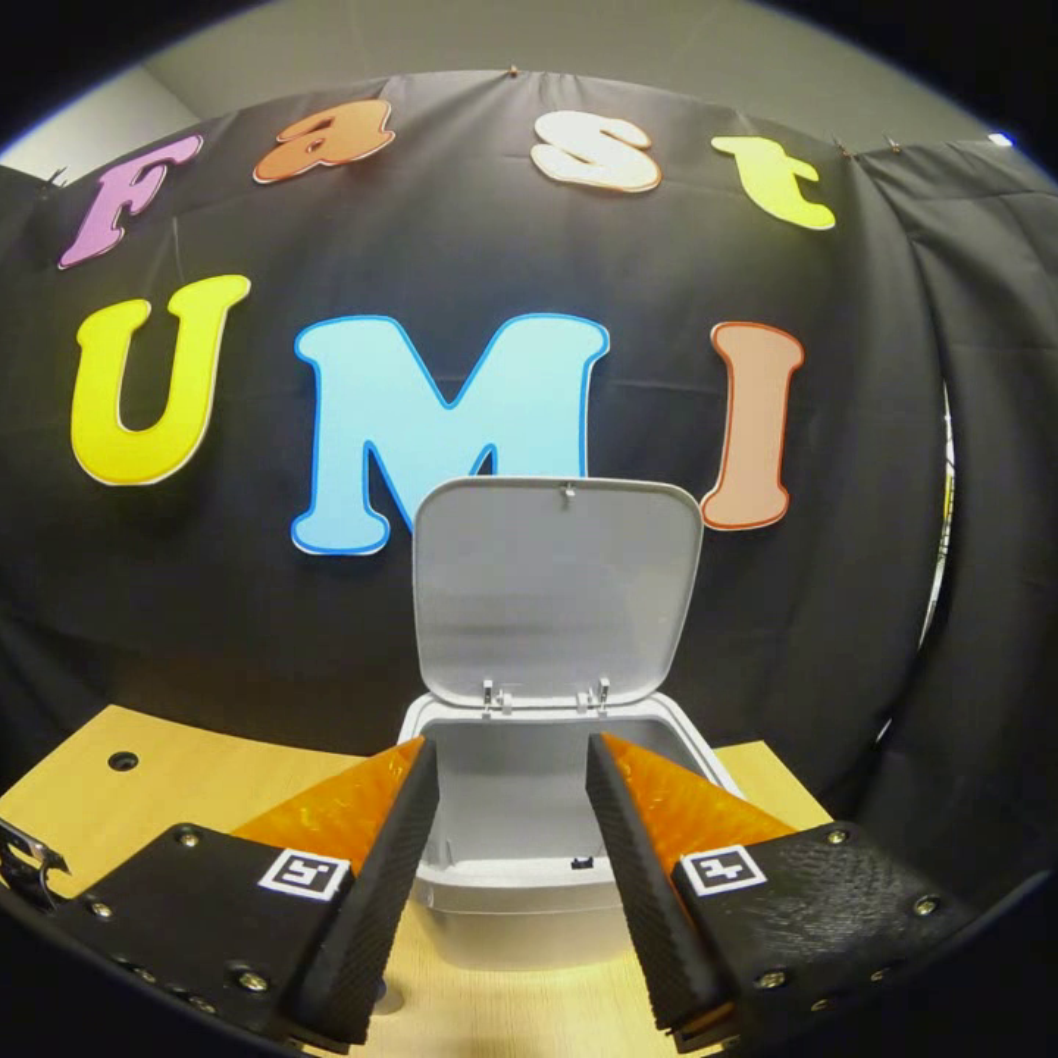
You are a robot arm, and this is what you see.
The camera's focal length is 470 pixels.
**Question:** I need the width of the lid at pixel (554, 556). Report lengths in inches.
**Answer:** 7.4 inches

